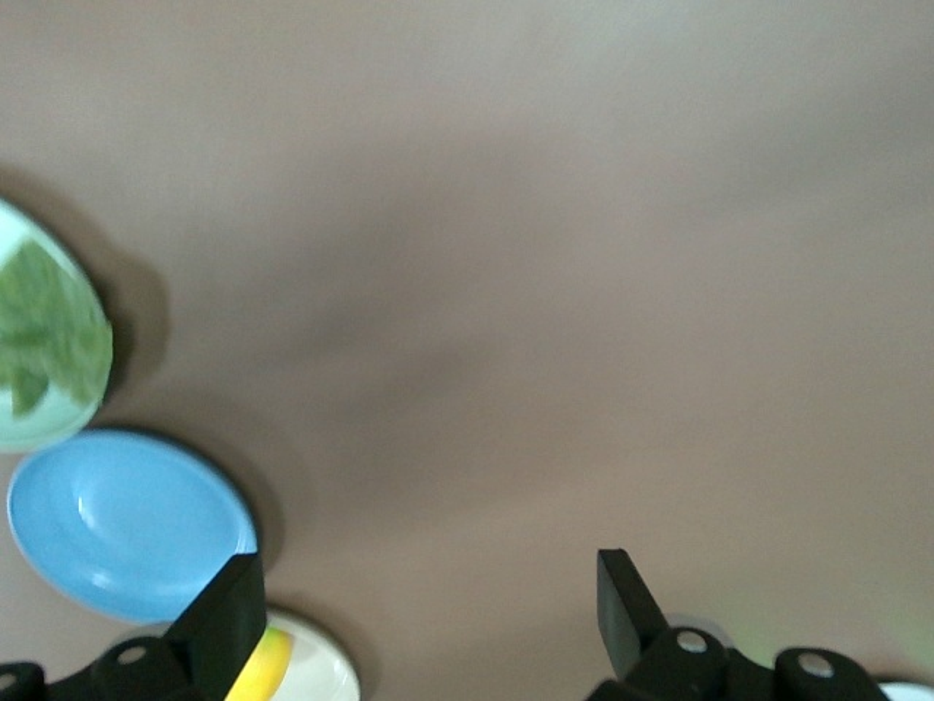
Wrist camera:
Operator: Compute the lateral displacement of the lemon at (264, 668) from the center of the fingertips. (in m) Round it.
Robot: Estimate: 0.17 m to the left.
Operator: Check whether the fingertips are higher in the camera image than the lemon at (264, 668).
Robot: Yes.
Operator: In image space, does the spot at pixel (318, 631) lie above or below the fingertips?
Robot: The spot at pixel (318, 631) appears below the fingertips in the photo.
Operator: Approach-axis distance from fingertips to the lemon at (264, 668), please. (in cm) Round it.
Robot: 30 cm ahead.
